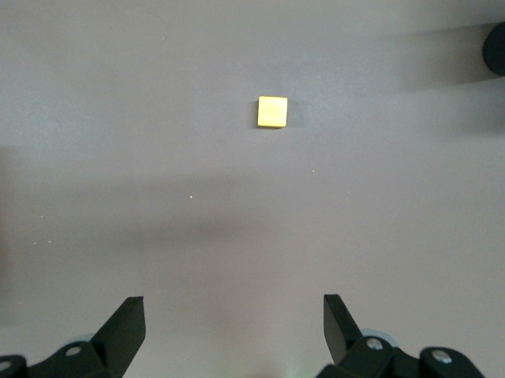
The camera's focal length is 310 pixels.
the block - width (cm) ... 5.6
